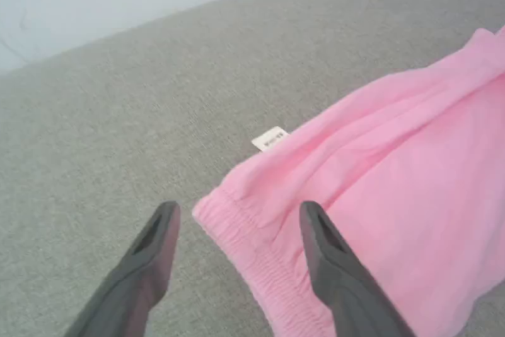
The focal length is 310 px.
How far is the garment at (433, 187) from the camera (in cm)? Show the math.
Physical size ≈ 15.2 cm
Edges: (368, 84), (496, 285)
Apparent size = √((496 − 368)² + (285 − 84)²) = 238 px
Depth = focal length × physical size ÷ apparent size = 310 × 15.2 ÷ 238 = 19.8 cm
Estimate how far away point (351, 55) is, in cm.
29.4
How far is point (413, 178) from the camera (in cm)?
19.2
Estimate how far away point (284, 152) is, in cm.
20.0
